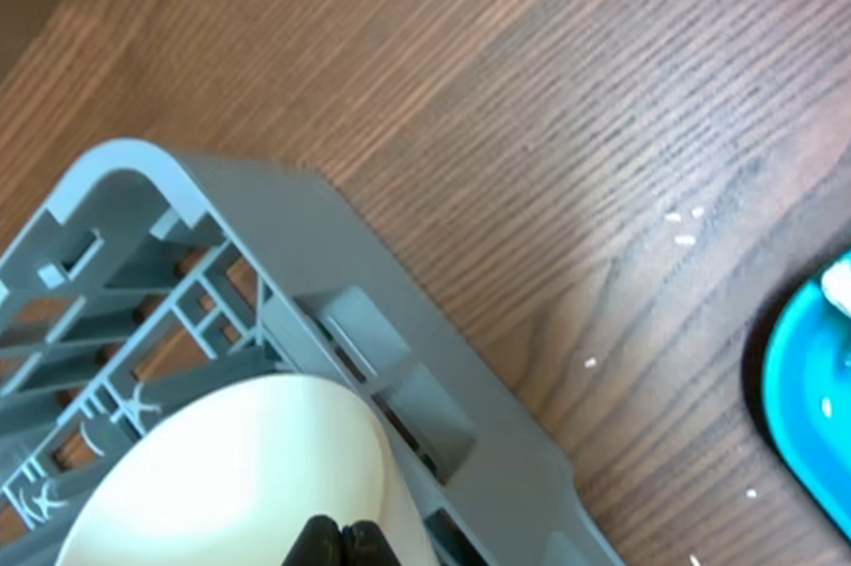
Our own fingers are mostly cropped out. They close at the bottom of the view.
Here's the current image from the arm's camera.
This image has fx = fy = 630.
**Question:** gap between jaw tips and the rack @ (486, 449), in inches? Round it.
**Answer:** Distance from the claw tips to the rack @ (486, 449) is estimated at 4 inches.

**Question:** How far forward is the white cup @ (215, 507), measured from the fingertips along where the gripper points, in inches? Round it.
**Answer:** In the pointing direction, the distance still to close between the jaws and the white cup @ (215, 507) is 2 inches.

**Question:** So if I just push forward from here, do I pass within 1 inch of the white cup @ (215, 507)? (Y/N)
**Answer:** N

